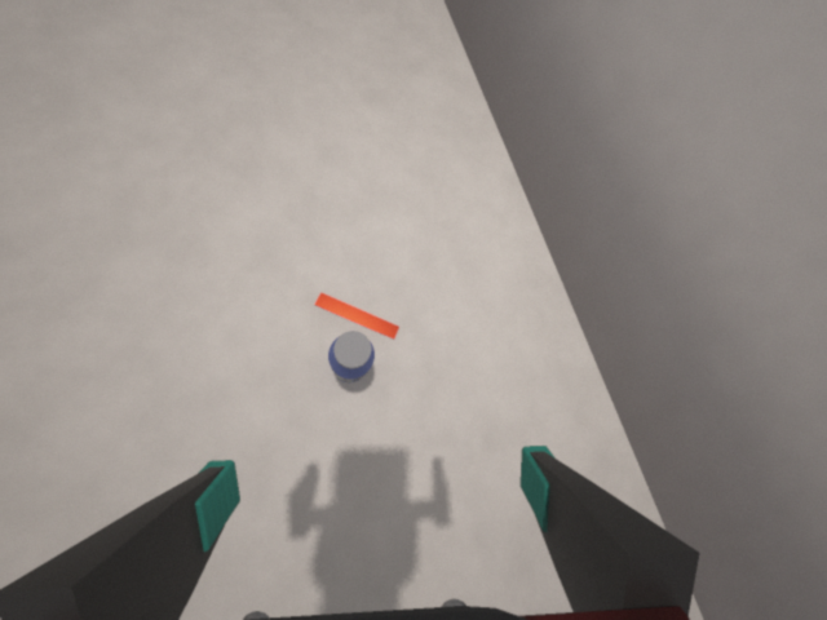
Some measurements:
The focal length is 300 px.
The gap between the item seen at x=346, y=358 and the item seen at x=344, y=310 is 2.8cm.
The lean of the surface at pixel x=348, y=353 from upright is 90°.
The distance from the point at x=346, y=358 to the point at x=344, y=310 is 14.5cm.
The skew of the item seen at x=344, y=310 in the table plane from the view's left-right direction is 21°.
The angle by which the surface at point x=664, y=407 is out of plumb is 0°.
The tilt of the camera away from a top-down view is 20°.
